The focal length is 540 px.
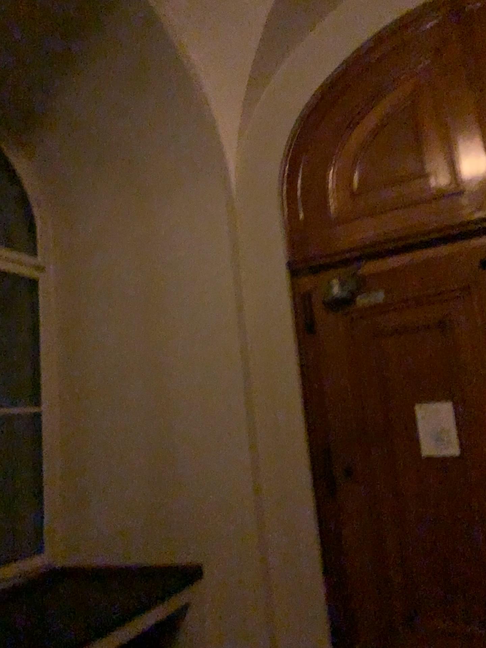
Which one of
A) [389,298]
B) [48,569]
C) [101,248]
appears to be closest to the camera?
[389,298]

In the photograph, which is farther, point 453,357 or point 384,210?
point 384,210

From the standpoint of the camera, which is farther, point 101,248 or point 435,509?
point 101,248

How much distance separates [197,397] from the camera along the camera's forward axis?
3.62 meters

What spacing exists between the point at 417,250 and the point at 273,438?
4.93 feet

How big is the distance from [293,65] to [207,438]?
2.68m

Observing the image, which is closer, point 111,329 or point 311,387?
point 311,387

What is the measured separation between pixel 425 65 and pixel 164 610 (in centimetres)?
365

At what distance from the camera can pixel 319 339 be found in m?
3.60

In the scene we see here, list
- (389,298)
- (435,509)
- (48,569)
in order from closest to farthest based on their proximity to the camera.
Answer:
(435,509)
(389,298)
(48,569)

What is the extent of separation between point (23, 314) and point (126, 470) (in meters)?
1.49

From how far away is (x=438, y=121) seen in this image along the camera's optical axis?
3418 millimetres

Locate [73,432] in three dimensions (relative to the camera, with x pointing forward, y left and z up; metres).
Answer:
(3.85, 1.21, -0.83)

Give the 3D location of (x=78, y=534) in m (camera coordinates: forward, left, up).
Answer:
(3.73, 1.13, -1.51)

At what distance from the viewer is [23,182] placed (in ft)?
13.5

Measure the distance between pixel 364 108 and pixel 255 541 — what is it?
9.66 ft

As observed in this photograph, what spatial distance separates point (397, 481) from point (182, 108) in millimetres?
2835

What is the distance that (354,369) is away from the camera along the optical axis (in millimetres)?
3410

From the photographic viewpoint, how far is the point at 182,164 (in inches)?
152

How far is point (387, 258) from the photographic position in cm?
336

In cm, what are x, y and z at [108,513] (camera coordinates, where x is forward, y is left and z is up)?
(370, 92, -135)

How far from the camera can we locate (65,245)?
4.14 metres

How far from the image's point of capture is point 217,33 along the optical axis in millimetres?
3629
